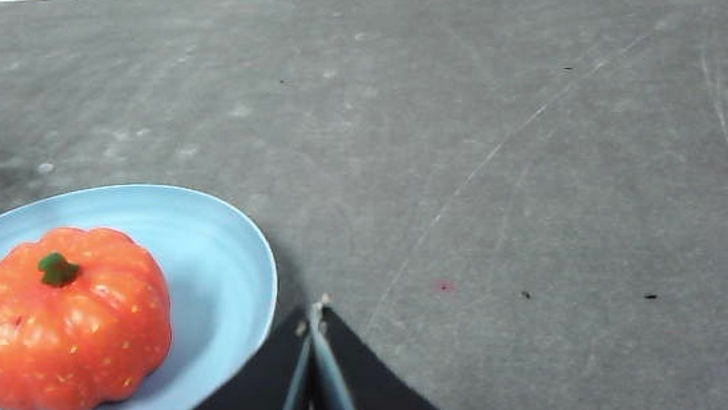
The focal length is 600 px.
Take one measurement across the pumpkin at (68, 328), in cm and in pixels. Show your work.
True size ≈ 7.6 cm
Edge pixels: (30, 243), (102, 401)
Apparent size = √((102 - 30)² + (401 - 243)²) = 174 px
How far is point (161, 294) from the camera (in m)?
0.26
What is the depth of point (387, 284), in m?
0.30
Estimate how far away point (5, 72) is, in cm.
59.5
